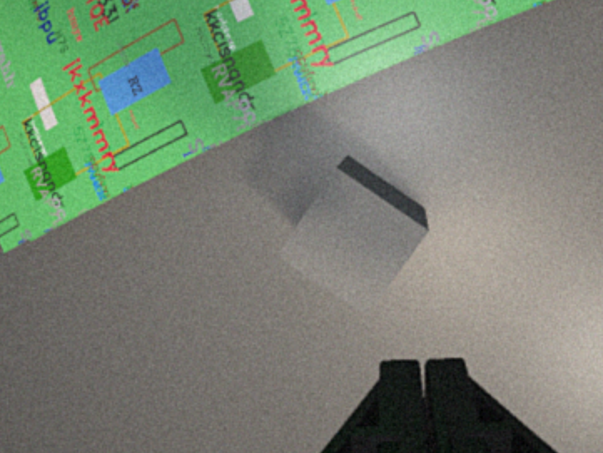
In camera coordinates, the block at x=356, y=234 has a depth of 0.148 metres.
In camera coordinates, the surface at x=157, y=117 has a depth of 0.163 metres.
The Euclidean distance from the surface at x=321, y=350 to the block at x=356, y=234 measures 0.059 metres.
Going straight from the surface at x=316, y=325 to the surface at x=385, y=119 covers 0.072 metres.
